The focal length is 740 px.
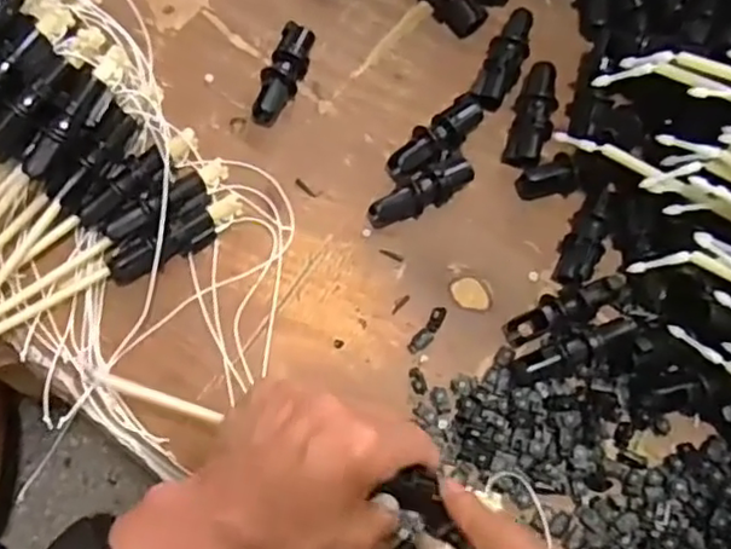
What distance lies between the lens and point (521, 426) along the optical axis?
42.4 centimetres

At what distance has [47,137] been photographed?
1.305 ft

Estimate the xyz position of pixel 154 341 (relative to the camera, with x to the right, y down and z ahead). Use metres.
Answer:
(-0.125, 0.040, 0.422)

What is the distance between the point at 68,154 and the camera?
40.6cm

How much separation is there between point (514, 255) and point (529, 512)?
0.492 ft

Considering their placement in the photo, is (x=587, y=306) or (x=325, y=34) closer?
(x=587, y=306)

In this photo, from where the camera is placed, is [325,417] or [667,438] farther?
[667,438]

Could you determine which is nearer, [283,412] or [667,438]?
[283,412]

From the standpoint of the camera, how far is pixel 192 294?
432 millimetres

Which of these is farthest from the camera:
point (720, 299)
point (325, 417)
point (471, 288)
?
point (471, 288)

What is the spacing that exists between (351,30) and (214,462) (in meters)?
0.312

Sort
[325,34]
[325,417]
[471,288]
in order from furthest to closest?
1. [325,34]
2. [471,288]
3. [325,417]

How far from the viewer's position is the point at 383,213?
44.7 cm

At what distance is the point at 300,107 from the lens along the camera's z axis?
18.94 inches

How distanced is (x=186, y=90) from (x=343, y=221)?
136mm

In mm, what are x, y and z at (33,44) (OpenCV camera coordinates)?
(-189, -130, 406)

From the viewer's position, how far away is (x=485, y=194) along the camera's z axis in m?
0.474

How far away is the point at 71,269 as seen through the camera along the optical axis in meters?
0.425

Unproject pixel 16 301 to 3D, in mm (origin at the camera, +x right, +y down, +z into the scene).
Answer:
(-205, 16, 411)

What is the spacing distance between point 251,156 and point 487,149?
0.149 metres

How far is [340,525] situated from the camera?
0.308 m

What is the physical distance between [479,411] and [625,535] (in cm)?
9.9

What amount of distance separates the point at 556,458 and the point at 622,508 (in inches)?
1.72
